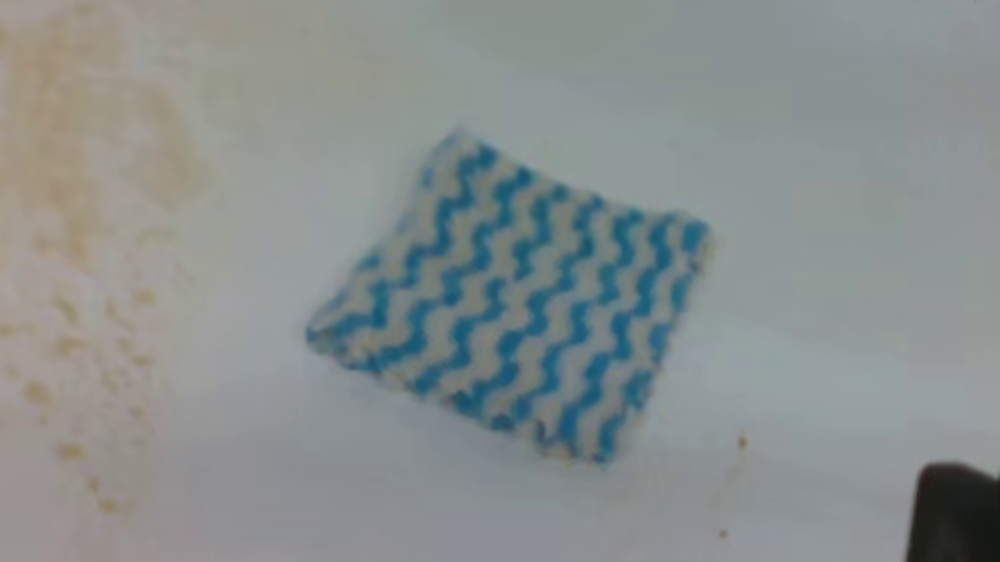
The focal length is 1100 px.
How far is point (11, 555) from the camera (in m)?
0.26
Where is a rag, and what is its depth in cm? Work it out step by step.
Pixel: (516, 315)
Edge pixels: (386, 237), (664, 354)
Apparent span = sqrt((664 - 386)^2 + (354 - 237)^2) = 302 px
Real span ≈ 9.8 cm
Distance = focal length * real span / apparent span = 1100 * 9.8 / 302 = 35.7 cm
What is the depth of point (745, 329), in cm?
34.1
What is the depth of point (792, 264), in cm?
36.6
